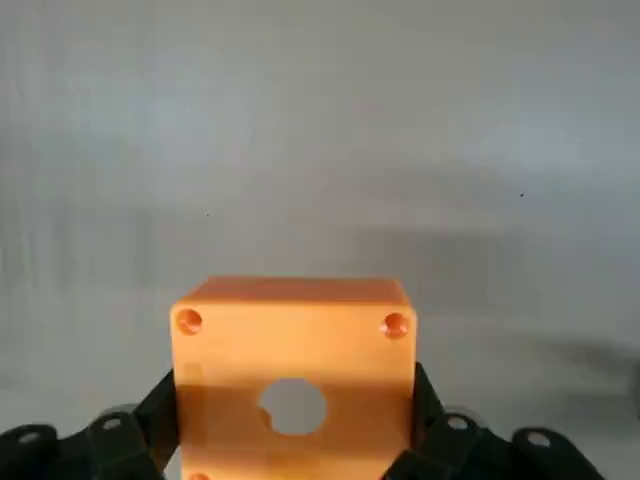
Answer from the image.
Checking alignment with the orange box located at (245,332): does the arm go left or right? -> left
For the hand to aim right at the orange box located at (245,332), up or down according to its camera? -> up
